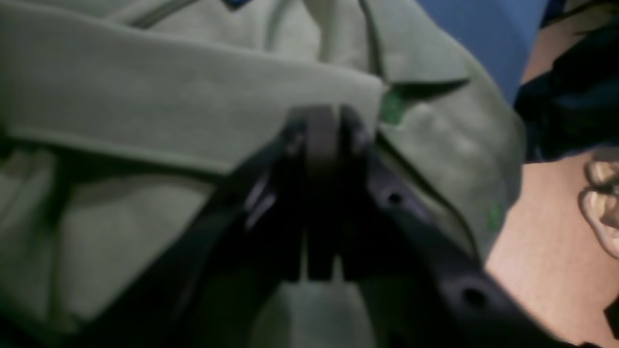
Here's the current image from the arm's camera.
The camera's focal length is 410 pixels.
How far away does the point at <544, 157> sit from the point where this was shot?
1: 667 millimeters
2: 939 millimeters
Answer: 2
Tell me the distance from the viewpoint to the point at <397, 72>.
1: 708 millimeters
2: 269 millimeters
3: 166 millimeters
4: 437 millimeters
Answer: 3
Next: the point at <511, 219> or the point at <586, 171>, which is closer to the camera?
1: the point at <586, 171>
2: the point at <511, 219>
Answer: 2
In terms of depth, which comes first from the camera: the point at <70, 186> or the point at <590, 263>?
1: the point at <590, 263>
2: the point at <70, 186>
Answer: 2
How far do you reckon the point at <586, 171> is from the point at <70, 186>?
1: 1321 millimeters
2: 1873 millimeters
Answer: 2
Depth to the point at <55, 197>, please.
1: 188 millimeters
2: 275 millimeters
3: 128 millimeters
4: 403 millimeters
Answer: 3
